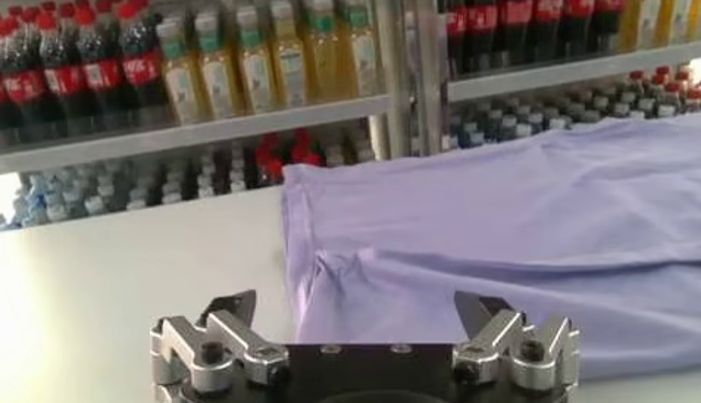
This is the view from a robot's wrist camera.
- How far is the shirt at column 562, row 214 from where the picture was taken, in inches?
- Somewhere near 14.9 inches.
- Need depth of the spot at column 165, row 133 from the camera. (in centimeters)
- Depth: 91.1 centimeters.
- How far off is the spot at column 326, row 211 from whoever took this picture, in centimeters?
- About 41.4 centimeters.
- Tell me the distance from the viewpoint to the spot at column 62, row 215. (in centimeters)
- Around 96.2 centimeters.
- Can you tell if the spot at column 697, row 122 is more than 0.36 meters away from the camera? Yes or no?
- Yes.
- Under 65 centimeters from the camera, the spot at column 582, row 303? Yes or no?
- Yes.
